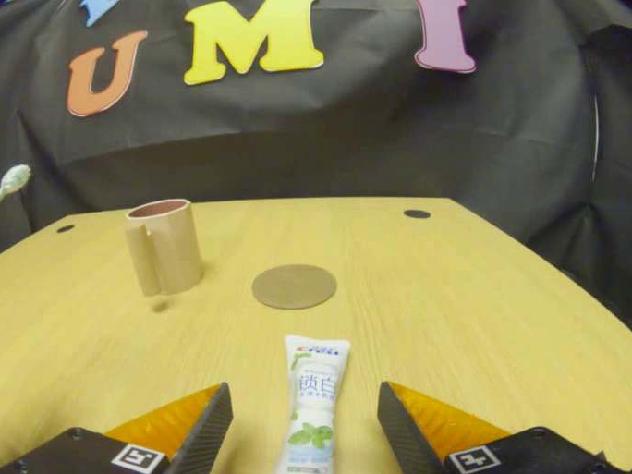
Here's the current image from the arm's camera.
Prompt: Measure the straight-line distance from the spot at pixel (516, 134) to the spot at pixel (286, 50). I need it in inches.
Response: Best guess: 22.4 in.

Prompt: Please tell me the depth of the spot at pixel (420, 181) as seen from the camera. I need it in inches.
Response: Depth: 25.2 in.

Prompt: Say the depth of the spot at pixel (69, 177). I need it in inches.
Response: Depth: 25.1 in.

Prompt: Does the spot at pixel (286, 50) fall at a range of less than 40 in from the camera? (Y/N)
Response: Y

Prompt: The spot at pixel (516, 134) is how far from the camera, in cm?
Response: It's 52.9 cm away.

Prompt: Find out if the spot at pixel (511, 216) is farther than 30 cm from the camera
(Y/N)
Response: Y

